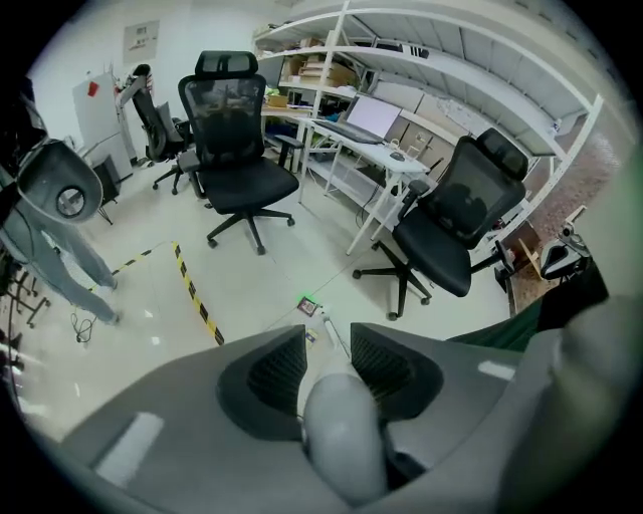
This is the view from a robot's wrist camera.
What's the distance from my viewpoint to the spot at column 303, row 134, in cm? 143.3
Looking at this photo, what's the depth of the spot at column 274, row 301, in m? 0.858
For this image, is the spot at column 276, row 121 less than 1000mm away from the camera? No.
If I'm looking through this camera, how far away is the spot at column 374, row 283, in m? 1.105
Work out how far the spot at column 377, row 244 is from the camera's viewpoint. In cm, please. 129.2
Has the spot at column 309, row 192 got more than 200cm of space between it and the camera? No.
